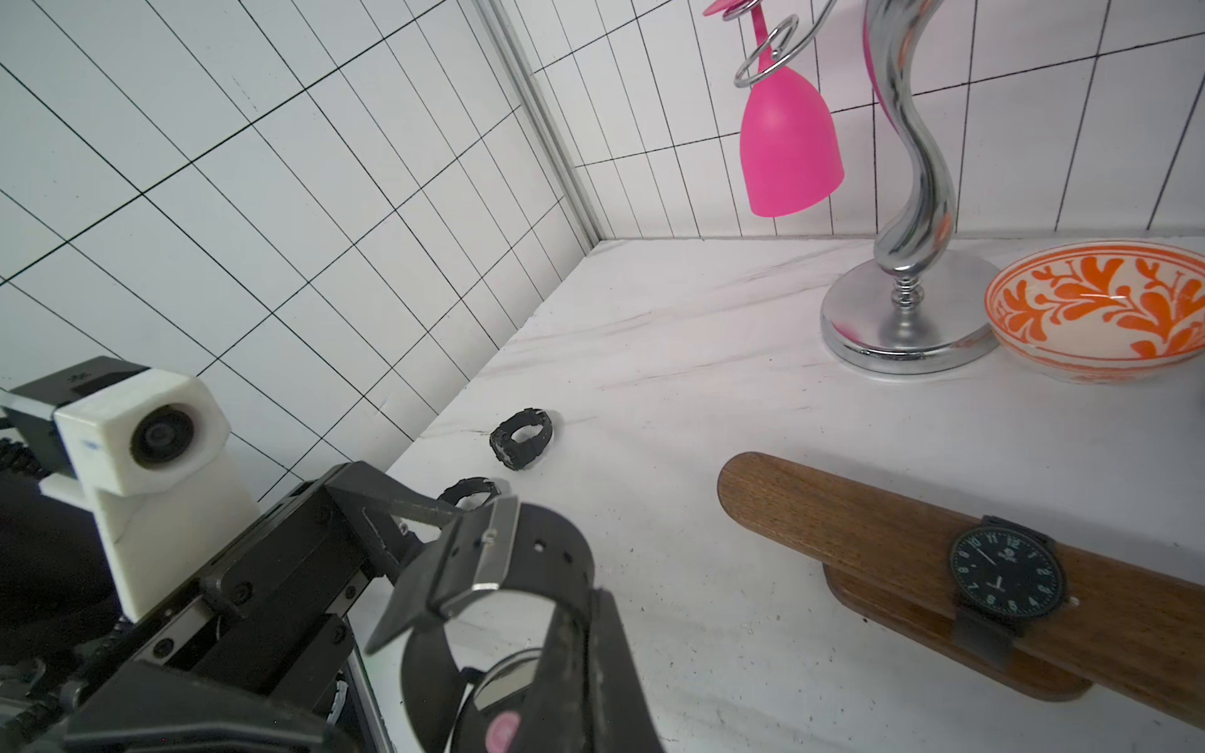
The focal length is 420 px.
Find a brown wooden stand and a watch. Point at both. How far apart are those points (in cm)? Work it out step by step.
Brown wooden stand: at (1060, 660), depth ≈ 18.4 cm
Watch: at (1006, 568), depth ≈ 20.0 cm
Offset across the image ≈ 3.1 cm
Depth offset = 20.0 - 18.4 = 1.6 cm
Total distance = sqrt(offset across the image^2 + depth offset^2) = sqrt(3.1^2 + 1.6^2) = 3.5 cm
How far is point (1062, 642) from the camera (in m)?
0.185
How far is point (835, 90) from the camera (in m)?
0.467
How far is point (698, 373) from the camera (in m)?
0.503
